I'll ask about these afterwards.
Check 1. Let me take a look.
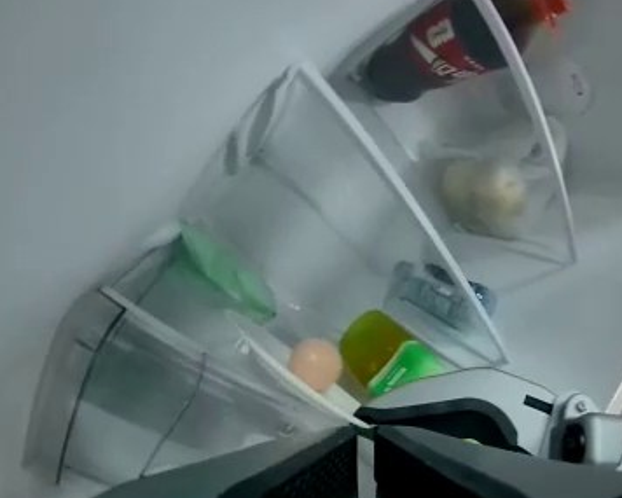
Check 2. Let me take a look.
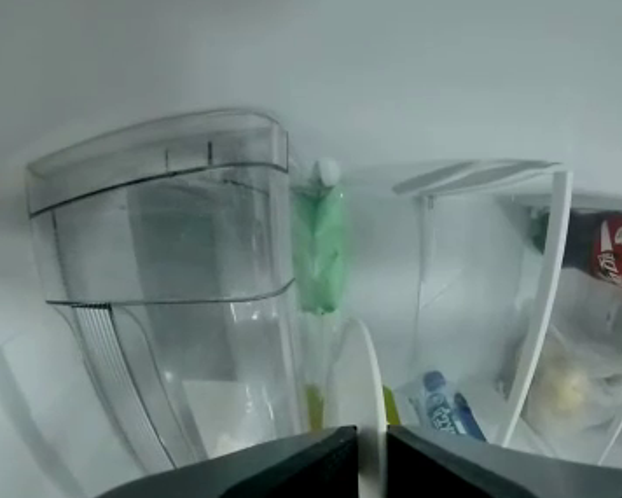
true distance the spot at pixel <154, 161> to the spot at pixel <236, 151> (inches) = 1.3
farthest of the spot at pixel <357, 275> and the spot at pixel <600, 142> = spot at pixel <357, 275>
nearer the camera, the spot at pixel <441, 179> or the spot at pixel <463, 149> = spot at pixel <463, 149>
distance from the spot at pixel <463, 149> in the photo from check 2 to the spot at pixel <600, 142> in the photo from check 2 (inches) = 2.9
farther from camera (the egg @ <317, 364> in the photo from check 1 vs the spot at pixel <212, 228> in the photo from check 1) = spot at pixel <212, 228> in the photo from check 1
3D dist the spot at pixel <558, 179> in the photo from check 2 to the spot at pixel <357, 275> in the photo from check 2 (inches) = 12.6
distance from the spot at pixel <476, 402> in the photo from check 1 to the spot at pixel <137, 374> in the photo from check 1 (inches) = 6.9
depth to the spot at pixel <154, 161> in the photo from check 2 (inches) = 4.0
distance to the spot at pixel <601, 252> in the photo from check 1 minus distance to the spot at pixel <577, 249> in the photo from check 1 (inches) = -1.5
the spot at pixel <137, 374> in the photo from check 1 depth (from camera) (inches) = 4.6
